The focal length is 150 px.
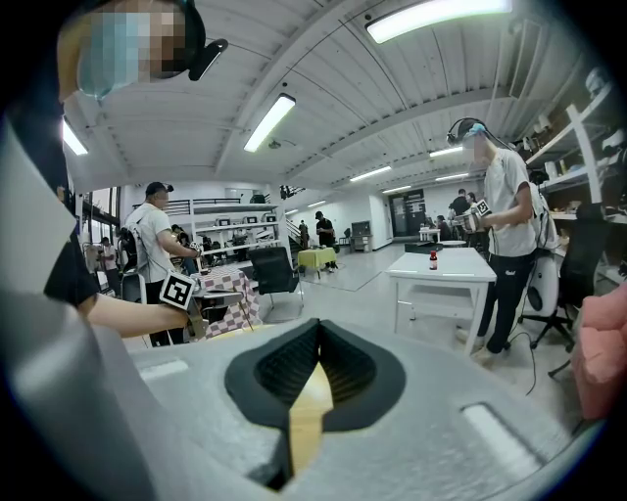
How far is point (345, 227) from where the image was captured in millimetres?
6022

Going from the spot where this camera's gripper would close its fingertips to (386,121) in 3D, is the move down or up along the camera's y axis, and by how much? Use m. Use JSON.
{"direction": "up", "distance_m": 2.269}

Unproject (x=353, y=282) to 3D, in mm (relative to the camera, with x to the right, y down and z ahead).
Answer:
(773, 714, 2934)

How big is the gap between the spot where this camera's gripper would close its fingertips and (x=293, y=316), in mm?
2071

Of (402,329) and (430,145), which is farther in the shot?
(430,145)

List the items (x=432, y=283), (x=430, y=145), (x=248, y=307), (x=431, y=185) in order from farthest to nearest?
(x=431, y=185), (x=430, y=145), (x=248, y=307), (x=432, y=283)

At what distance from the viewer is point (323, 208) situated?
623.8cm

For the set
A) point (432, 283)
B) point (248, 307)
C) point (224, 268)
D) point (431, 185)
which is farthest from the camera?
point (431, 185)

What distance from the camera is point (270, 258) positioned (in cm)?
172.3

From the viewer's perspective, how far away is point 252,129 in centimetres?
201.4

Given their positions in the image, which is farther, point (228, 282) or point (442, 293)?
point (228, 282)

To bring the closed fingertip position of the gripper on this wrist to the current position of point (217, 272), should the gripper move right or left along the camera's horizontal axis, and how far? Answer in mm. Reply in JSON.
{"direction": "left", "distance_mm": 1187}

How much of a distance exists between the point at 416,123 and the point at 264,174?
3814 millimetres

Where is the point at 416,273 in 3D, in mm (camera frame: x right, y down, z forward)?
(570, 147, 734)

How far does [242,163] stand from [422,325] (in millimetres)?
4430

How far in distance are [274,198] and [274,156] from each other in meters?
1.181

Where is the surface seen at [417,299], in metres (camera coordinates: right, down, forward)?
(0.667, 0.343, 0.825)

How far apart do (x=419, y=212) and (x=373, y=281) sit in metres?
4.054

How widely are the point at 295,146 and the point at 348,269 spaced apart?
3155 mm

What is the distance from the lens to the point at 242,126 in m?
1.639

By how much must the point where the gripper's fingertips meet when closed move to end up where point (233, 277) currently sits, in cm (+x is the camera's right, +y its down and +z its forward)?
(-85.0, 26.3, 132.5)

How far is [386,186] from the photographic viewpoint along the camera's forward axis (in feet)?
18.064

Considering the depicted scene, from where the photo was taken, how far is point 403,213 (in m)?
5.353

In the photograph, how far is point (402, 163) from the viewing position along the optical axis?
3720mm

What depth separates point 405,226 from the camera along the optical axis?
5376mm

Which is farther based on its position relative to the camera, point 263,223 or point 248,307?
point 263,223

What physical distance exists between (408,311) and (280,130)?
343.7cm
